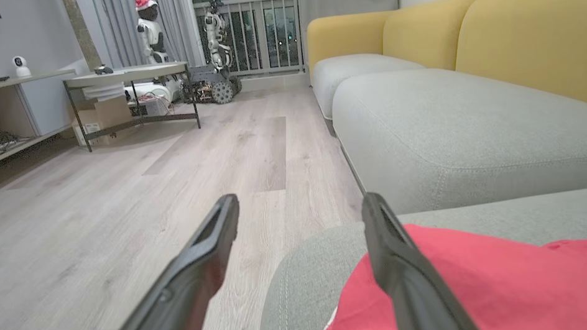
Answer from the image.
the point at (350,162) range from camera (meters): 1.23
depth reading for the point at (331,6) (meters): 3.16
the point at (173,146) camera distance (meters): 1.94
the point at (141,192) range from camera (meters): 1.39
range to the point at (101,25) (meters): 2.92
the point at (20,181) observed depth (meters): 1.71
